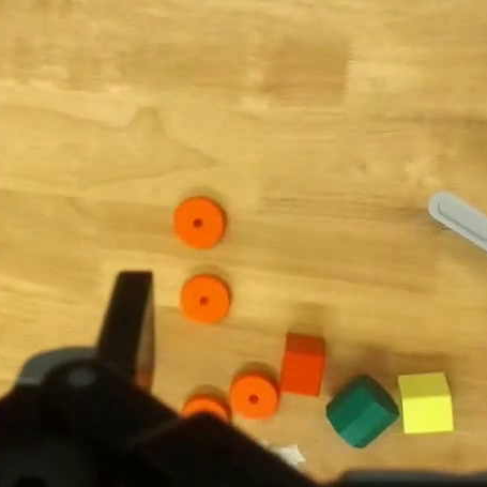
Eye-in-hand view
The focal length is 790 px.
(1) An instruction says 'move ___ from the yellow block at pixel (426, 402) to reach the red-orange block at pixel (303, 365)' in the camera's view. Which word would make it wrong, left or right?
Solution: right
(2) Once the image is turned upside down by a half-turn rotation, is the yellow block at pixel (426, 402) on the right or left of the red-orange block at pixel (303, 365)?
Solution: left
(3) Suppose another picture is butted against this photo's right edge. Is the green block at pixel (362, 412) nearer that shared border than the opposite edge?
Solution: yes
